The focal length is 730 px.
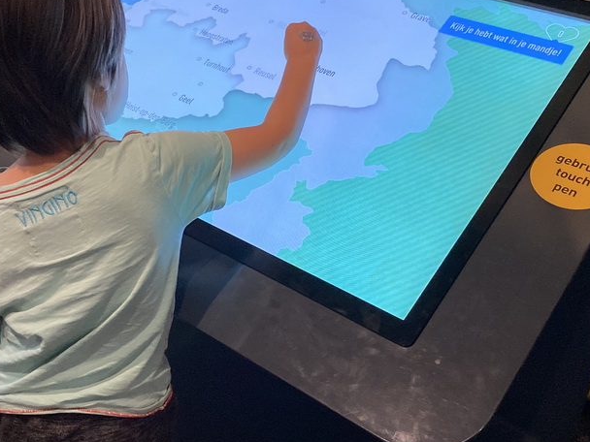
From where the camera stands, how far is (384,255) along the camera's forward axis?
0.90 metres

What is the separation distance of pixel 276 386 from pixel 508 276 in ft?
2.17

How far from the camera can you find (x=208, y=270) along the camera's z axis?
0.96m

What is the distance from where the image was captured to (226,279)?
3.08 ft

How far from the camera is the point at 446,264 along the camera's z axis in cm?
85

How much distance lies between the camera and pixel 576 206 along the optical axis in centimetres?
83

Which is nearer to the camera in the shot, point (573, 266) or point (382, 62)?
point (573, 266)

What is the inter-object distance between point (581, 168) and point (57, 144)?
61cm

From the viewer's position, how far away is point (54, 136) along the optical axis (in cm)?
82

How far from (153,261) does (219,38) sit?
17.9 inches

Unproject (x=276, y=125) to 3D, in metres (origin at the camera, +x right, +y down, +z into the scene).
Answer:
(-0.03, -0.13, 0.95)

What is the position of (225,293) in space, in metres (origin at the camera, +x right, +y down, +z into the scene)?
(-0.09, 0.09, 0.92)

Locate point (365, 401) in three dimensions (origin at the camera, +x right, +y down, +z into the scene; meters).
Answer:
(0.08, 0.19, 0.78)

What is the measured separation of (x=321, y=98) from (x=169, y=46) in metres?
0.31

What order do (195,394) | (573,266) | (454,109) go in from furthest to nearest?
(195,394) → (454,109) → (573,266)

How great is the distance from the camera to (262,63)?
3.60 ft

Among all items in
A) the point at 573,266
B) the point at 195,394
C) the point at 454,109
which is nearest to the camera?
the point at 573,266

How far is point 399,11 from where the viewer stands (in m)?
1.05

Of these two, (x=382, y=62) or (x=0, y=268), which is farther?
(x=382, y=62)

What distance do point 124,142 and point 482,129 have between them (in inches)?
17.7

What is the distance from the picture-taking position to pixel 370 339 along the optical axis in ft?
2.72

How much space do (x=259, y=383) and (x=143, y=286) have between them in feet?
2.21
